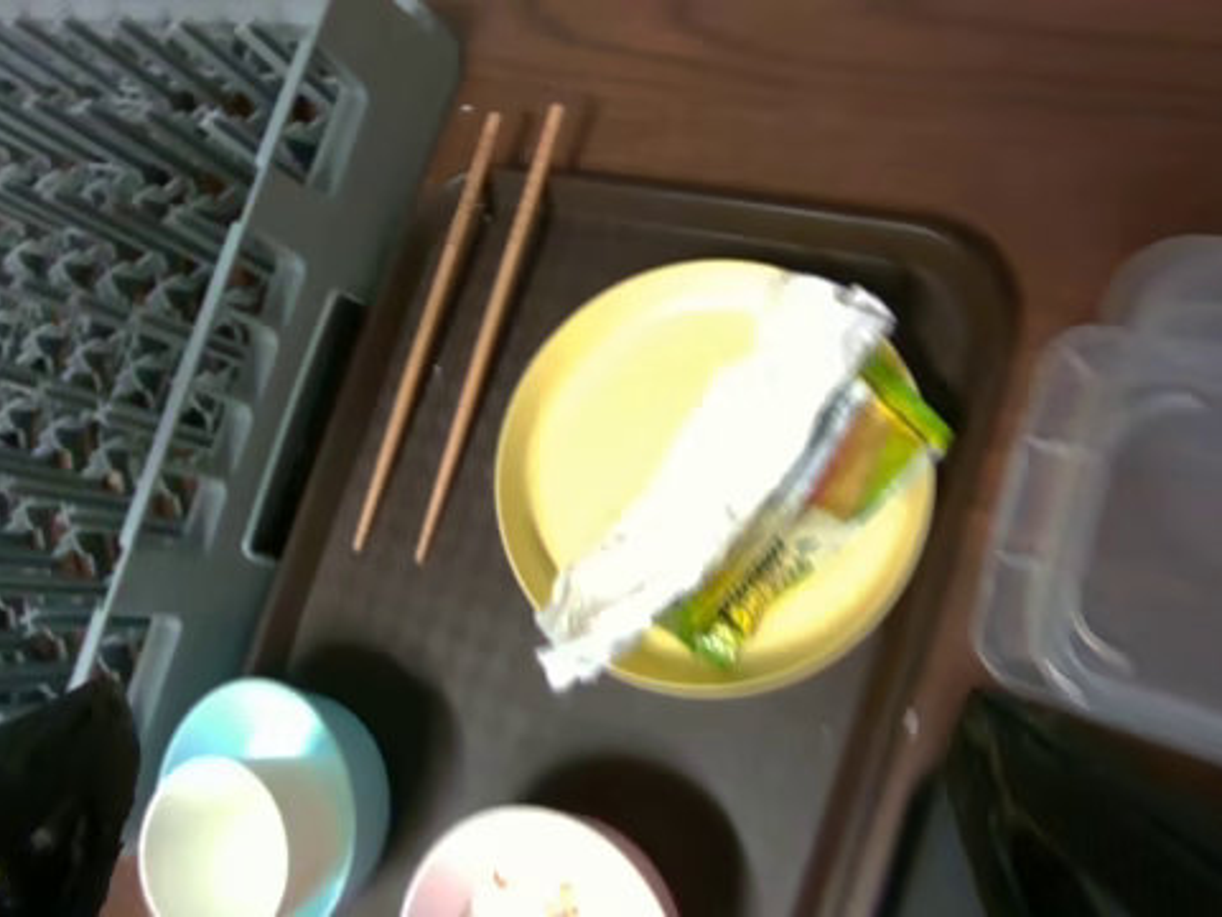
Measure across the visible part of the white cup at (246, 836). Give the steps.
Physical span ≈ 8.6 cm
Edges: (141, 836), (350, 836)
Span in the image = 350 - 141 = 209 px
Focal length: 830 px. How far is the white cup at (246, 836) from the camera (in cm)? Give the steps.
Depth = focal length * physical span / span in the image = 830 * 8.6 / 209 = 34.2 cm
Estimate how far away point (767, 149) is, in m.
0.387
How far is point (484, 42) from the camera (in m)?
0.470
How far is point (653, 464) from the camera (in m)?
0.375
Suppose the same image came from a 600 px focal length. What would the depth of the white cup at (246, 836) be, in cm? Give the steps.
Depth = focal length * physical span / span in the image = 600 * 8.6 / 209 = 24.7 cm
